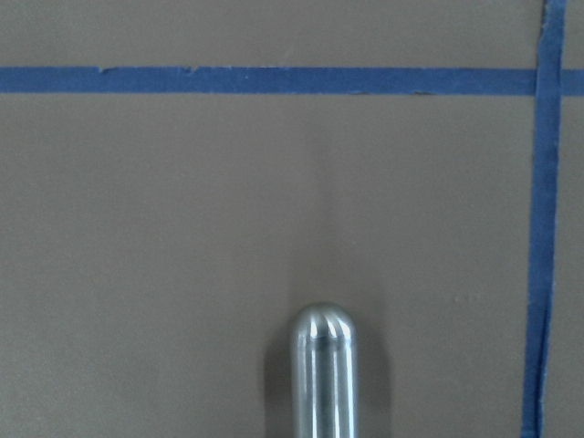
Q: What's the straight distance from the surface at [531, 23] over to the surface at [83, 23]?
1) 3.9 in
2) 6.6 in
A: 2) 6.6 in
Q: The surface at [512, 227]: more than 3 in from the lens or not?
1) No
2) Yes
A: 2) Yes
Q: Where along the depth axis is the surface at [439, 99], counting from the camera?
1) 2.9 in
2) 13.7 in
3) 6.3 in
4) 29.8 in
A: 3) 6.3 in
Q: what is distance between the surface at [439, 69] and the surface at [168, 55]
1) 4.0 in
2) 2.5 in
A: 1) 4.0 in
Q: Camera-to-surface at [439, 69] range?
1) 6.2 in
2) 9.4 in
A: 1) 6.2 in
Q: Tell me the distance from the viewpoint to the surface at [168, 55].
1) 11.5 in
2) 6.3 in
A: 2) 6.3 in
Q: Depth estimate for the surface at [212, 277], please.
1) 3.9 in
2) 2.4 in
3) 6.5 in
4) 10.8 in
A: 3) 6.5 in
